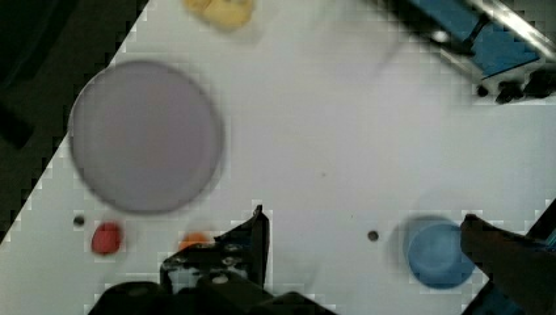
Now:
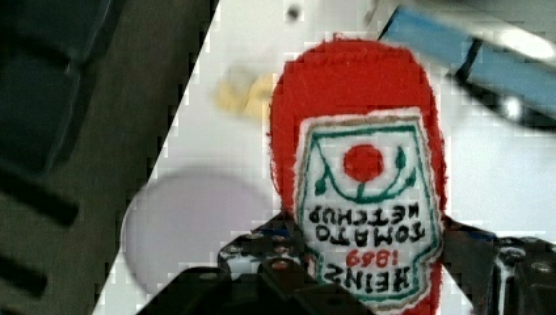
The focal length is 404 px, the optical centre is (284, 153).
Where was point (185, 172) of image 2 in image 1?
hidden
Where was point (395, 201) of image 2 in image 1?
out of view
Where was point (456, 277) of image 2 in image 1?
on the gripper
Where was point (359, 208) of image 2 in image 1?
out of view
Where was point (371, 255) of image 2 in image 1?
out of view
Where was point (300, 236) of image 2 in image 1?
on the gripper
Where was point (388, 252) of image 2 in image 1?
out of view
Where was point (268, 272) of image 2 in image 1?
on the gripper
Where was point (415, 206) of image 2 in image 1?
out of view
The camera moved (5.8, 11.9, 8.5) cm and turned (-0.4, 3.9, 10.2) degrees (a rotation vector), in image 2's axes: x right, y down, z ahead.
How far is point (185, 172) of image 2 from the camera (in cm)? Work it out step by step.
Same point in image 1: hidden, so can't triangulate
Depth by eye: about 53.5 cm
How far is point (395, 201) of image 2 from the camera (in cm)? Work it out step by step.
Same point in image 1: out of view, so can't triangulate
Depth by eye: about 13.7 cm
